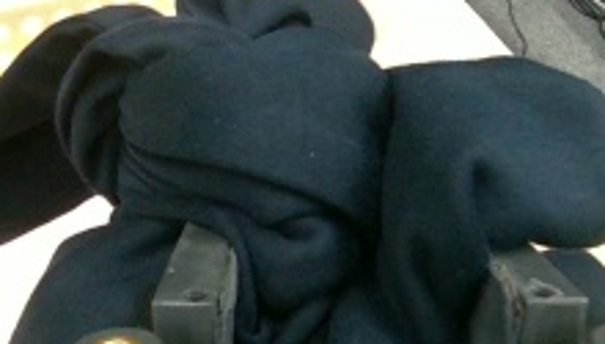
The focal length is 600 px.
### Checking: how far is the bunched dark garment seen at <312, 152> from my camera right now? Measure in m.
0.094 meters

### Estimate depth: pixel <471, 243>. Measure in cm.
8.5 centimeters

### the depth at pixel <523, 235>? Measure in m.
0.088 meters

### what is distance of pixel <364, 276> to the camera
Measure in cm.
10.1 centimeters

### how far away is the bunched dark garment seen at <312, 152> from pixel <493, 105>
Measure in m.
0.028 meters

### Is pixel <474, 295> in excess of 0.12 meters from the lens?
no

